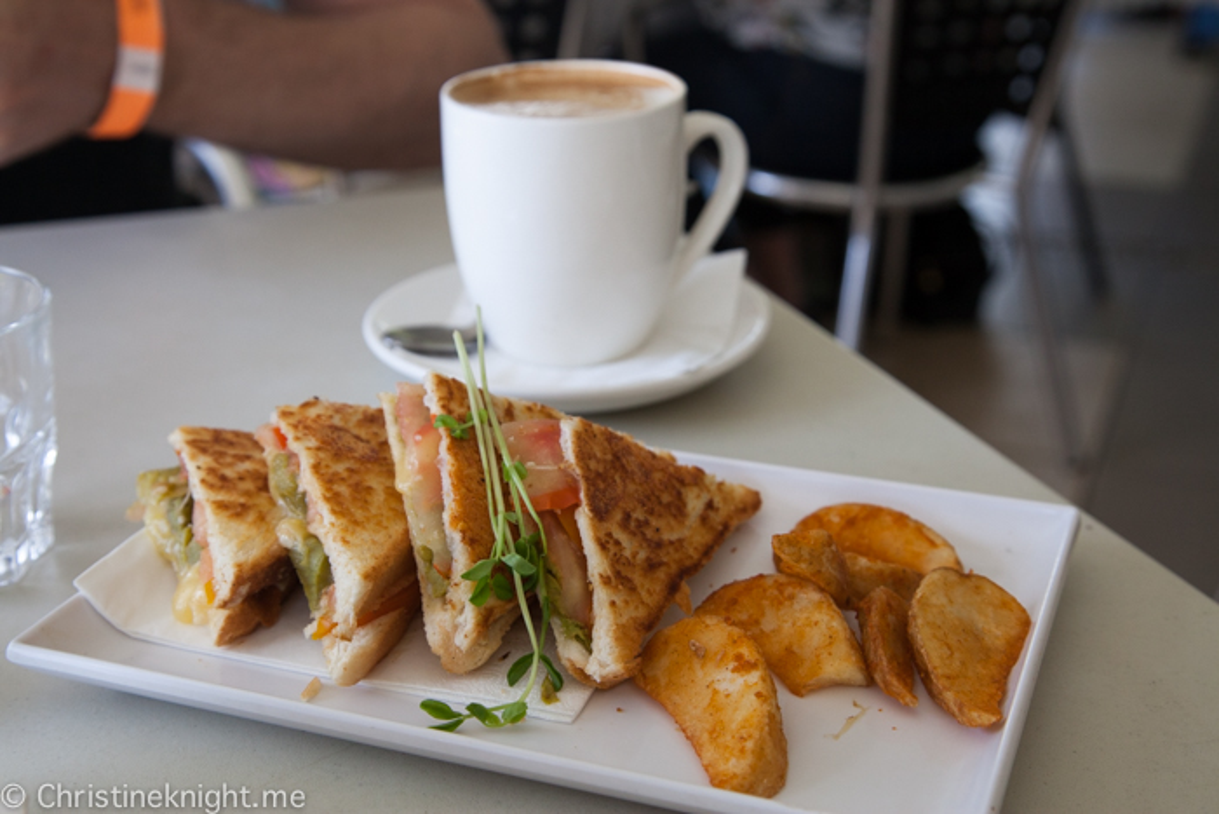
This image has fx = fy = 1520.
Width of the white coffee cup please. Use inches. About 4.0 in, judging by the image.
For the potato wedge at (720, 701) and the white saucer, which is farther from the camera? It would be the white saucer.
Work out how long the white saucer is. Use inches. My estimate is 5.5 in.
Given the grilled bread slice at (450, 513) and the white coffee cup, return the one farther from the camera. The white coffee cup is the farther one.
